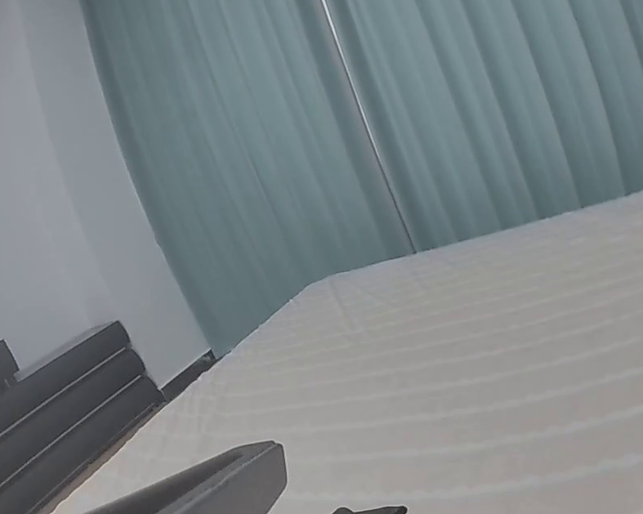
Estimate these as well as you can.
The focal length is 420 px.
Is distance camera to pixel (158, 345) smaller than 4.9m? yep
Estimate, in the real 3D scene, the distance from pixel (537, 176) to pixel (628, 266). 0.97m
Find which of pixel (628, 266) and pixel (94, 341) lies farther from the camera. pixel (94, 341)
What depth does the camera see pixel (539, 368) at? 0.59m
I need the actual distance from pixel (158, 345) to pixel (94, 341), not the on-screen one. 0.40m
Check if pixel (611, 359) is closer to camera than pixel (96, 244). yep
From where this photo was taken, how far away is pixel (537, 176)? 1.58m
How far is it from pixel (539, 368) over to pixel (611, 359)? 0.12m
